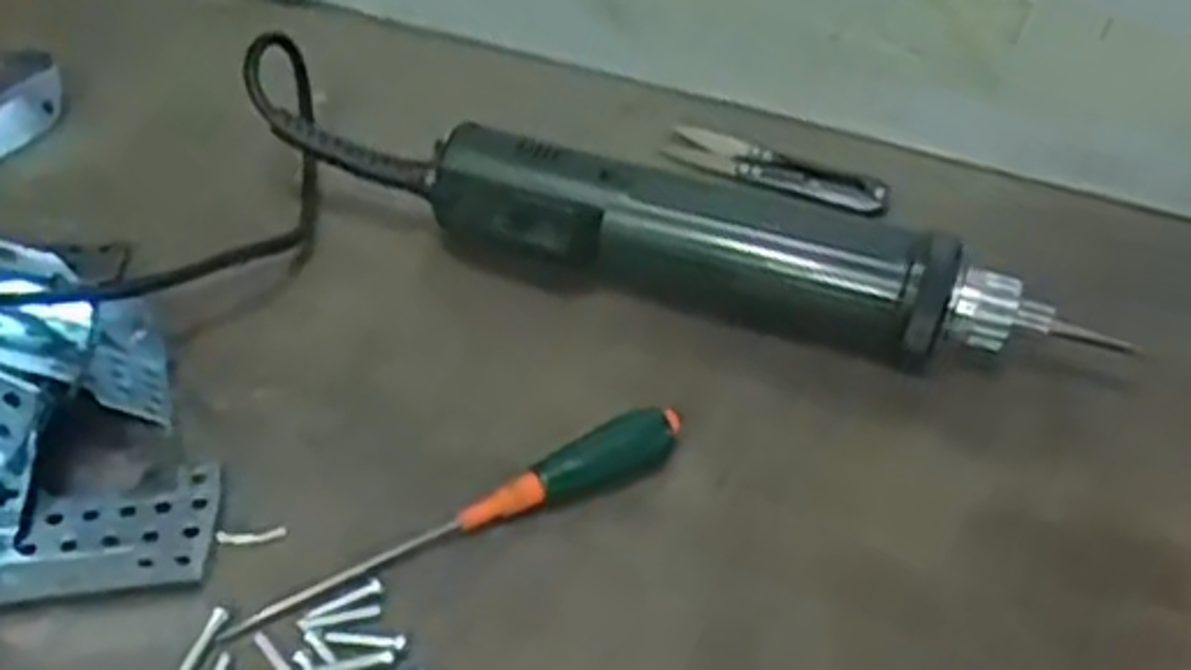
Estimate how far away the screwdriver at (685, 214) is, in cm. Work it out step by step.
Edge pixels: (245, 79), (1136, 350)
True span parallel to the image plane ≈ 32.6 cm
Apparent span = √((1136 − 245)² + (350 − 79)²) = 931 px
Focal length ≈ 1320 px
Distance = focal length × true span / apparent span = 1320 × 32.6 / 931 = 46.2 cm
